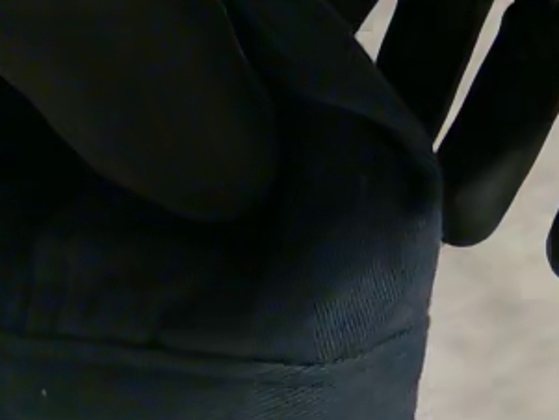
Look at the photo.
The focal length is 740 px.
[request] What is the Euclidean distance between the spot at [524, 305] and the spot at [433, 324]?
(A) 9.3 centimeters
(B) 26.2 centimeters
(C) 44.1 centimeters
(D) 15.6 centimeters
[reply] A
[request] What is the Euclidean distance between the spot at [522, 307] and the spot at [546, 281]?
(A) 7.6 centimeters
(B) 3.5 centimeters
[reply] B
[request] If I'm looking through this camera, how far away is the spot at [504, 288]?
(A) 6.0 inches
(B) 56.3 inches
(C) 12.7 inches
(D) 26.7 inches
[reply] D
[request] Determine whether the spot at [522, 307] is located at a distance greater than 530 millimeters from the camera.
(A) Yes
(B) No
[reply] A
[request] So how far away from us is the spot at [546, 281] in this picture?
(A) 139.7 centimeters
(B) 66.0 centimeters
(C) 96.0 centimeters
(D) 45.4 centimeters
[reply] B
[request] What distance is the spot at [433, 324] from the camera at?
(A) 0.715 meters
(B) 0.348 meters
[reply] A
